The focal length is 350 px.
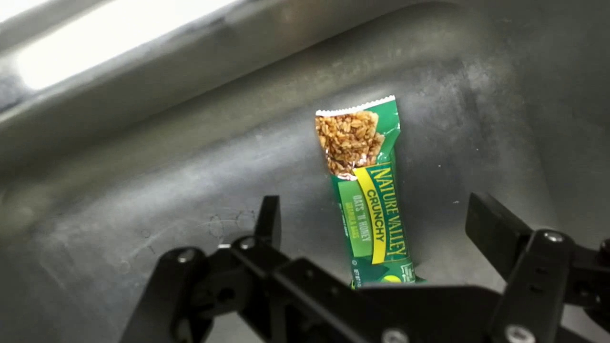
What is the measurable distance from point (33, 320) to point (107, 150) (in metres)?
0.135

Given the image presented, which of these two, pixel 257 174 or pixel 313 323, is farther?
pixel 257 174

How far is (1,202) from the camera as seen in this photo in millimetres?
241

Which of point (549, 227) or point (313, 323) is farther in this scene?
point (549, 227)

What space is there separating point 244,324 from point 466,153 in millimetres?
212

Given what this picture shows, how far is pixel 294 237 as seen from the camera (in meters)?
0.257

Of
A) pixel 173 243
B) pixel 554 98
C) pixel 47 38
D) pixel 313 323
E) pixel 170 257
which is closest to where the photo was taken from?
pixel 313 323

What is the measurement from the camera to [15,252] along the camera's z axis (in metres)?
0.251

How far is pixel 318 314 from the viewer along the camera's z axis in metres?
0.081

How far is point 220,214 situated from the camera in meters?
0.255

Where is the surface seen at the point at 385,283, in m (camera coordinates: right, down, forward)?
(0.055, 0.079, 0.249)

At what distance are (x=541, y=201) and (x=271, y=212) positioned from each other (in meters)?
0.193

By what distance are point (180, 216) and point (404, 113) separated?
17.4 cm

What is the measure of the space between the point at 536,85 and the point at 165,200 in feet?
0.805

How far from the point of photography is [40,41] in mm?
218

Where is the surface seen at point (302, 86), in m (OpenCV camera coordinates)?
(-0.003, -0.056, 0.228)

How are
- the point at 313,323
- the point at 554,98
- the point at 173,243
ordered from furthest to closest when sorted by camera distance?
the point at 173,243, the point at 554,98, the point at 313,323

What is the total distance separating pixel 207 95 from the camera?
22.9 centimetres

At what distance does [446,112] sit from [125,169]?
223 millimetres

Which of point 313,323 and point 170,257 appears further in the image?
point 170,257

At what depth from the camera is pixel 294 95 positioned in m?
0.230

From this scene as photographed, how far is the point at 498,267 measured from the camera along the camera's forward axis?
0.136 metres

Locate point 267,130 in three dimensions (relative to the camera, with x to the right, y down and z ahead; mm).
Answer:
(-27, -29, 237)
